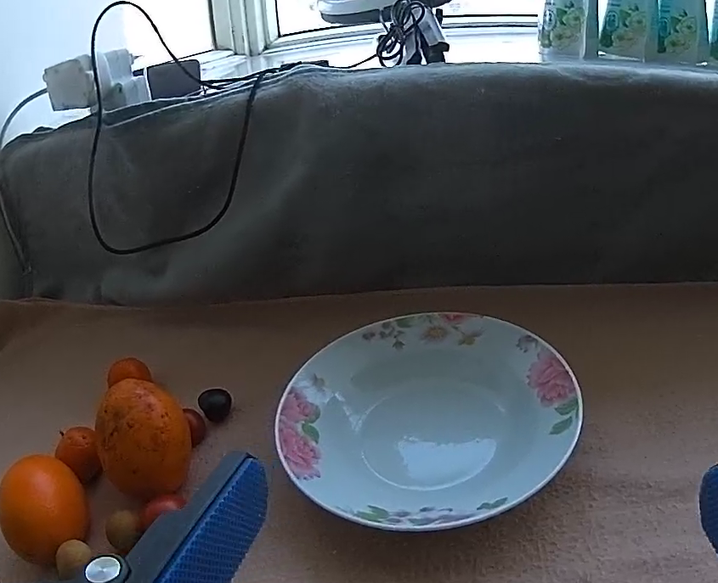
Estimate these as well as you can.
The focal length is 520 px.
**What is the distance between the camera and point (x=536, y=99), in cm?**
around 33.4 cm

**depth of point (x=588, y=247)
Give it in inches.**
around 15.1 in

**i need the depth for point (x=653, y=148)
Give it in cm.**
around 32.9 cm

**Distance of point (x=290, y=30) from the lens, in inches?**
around 44.3 in

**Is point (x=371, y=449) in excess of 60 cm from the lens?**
no

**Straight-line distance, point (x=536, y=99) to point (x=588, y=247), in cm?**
around 12.8 cm

